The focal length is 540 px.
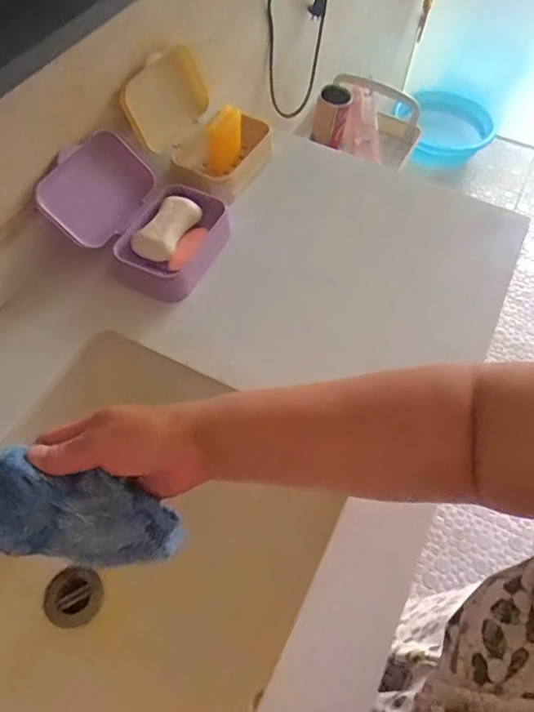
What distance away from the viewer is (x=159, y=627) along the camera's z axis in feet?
1.738

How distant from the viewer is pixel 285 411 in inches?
13.53

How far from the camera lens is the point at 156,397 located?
1.730 feet

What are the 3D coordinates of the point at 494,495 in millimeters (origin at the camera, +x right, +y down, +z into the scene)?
(137, 84, 326)

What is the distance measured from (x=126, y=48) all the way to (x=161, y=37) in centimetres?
7.6

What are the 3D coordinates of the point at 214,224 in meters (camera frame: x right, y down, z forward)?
(-0.059, -0.147, 0.601)

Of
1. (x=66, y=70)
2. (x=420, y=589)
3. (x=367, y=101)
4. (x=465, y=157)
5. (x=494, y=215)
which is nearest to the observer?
(x=66, y=70)

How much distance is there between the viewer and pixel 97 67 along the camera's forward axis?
55.0 centimetres

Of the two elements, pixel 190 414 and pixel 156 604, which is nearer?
pixel 190 414

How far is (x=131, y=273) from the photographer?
21.70 inches

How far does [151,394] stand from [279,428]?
0.218 m

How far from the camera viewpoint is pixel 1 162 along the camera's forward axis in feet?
1.668

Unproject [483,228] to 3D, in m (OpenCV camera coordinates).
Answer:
(0.282, -0.166, 0.703)

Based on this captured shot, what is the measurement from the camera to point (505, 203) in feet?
6.659

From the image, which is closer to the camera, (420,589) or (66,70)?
(66,70)

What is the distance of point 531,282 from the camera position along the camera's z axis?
169.3 cm

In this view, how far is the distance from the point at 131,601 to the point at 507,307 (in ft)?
4.771

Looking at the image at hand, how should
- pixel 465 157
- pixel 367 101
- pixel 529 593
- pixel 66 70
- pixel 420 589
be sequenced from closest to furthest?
pixel 529 593 < pixel 66 70 < pixel 367 101 < pixel 420 589 < pixel 465 157

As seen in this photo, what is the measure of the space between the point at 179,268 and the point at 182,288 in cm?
2.5

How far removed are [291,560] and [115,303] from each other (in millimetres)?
319

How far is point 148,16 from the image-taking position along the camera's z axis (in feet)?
1.952

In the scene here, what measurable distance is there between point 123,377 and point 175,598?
0.745 ft

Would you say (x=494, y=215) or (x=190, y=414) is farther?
(x=494, y=215)
